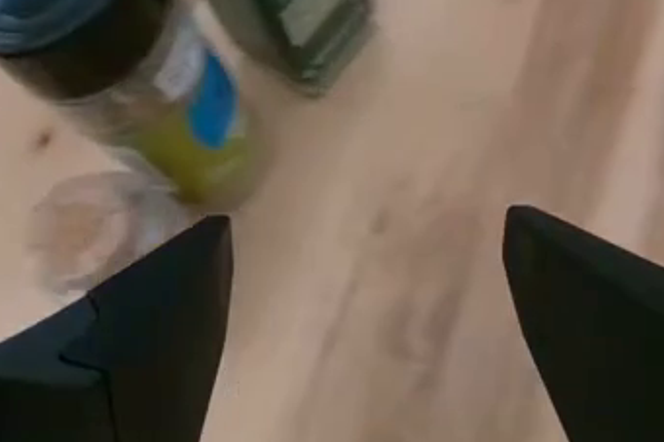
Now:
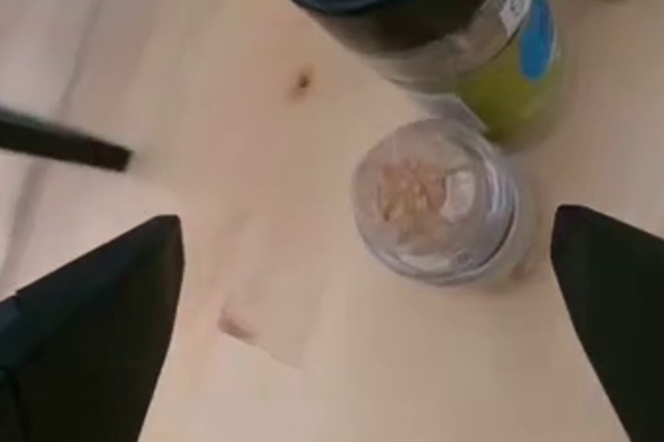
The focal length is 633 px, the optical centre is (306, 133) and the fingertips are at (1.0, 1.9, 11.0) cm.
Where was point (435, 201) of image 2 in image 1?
[90, 238]
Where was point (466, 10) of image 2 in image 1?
[121, 71]
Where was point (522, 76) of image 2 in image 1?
[197, 143]
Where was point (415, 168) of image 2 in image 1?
[82, 209]
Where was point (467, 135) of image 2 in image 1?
[149, 190]
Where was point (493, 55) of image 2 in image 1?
[158, 116]
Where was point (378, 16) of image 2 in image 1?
[39, 63]
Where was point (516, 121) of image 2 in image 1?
[206, 187]
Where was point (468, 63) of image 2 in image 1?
[134, 119]
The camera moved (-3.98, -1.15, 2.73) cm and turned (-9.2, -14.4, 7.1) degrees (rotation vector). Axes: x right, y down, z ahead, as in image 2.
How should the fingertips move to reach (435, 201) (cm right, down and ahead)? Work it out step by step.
Match in image 1: (90, 238)
Lens distortion: small
Corrected for the turn = (90, 238) rotated by (9.2, 14.4, -7.1) degrees = (266, 147)
Parallax in x = 266 − 435 = -169 px
Pixels from centre = 266 − 306 = -40 px
Depth = (focal length × move right − pixels from centre × move ahead) ÷ parallax = (633 × (-3.98) − (-40) × 2.73) ÷ (-169) = (-2519.34 − (-109.2)) ÷ (-169) = -2410.14 ÷ (-169) = 14.3 cm
Right of the camera = (x − centre x) × depth ÷ focal length = (435 − 306) × 14.3 ÷ 633 = 2.9 cm
Down from the camera = (y − centre y) × depth ÷ focal length = (201 − 133) × 14.3 ÷ 633 = 1.5 cm
From the fingertips = (right, down, depth) − fingertips = (2.9, 1.5, 14.3) − (1.0, 1.9, 11.0) = (1.9, -0.4, 3.3) cm
Between the fingers? no
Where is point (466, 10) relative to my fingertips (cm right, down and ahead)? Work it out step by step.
Match in image 1: (121, 71)
Lens distortion: small
Corrected for the turn = (121, 71) rotated by (9.2, 14.4, -7.1) degrees = (270, -16)
Parallax in x = 270 − 466 = -196 px
Pixels from centre = 270 − 306 = -36 px
Depth = (focal length × move right − pixels from centre × move ahead) ÷ parallax = (633 × (-3.98) − (-36) × 2.73) ÷ (-196) = (-2519.34 − (-98.28)) ÷ (-196) = -2421.06 ÷ (-196) = 12.4 cm
Right of the camera = (x − centre x) × depth ÷ focal length = (466 − 306) × 12.4 ÷ 633 = 3.1 cm
Down from the camera = (y − centre y) × depth ÷ focal length = (10 − 133) × 12.4 ÷ 633 = -2.4 cm
From the fingertips = (right, down, depth) − fingertips = (3.1, -2.4, 12.4) − (1.0, 1.9, 11.0) = (2.1, -4.3, 1.4) cm
Between the fingers? no
